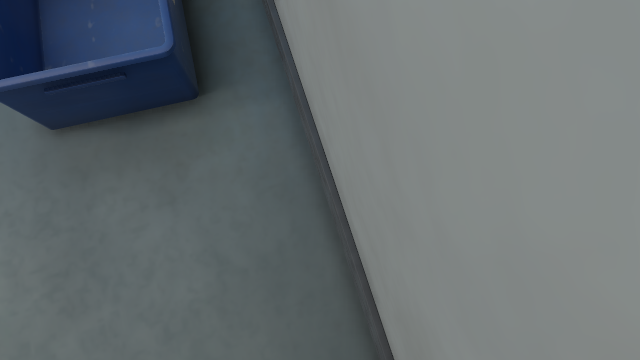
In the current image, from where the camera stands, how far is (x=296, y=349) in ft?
2.199

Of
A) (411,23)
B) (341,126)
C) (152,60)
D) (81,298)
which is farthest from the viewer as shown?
(81,298)

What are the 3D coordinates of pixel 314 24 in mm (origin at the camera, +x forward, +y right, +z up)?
(400, -5, 148)

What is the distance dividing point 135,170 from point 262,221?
0.243 meters

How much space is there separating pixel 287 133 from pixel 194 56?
23.5 cm

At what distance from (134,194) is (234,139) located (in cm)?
19.6

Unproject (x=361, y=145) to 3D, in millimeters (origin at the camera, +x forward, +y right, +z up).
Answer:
(354, 35, 29)

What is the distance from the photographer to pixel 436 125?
0.182 metres

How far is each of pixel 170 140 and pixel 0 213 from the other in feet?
1.015

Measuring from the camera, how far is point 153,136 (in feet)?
2.479

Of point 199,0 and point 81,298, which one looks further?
point 199,0

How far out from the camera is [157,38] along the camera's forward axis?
798mm

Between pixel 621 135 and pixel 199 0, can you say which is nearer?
pixel 621 135

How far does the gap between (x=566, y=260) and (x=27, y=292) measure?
31.83 inches

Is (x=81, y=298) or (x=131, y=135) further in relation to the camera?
(x=131, y=135)

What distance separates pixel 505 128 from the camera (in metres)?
0.129

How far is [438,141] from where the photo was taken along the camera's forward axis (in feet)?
0.607

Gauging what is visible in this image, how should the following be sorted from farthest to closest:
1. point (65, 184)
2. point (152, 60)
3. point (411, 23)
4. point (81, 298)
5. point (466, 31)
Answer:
point (65, 184) > point (81, 298) > point (152, 60) > point (411, 23) > point (466, 31)

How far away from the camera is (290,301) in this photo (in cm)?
68.8

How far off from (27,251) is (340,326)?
21.14 inches

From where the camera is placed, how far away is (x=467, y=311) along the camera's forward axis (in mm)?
215

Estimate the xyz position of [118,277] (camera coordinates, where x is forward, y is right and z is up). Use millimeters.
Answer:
(696, -333, -161)

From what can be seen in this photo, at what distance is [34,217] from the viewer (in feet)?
2.361
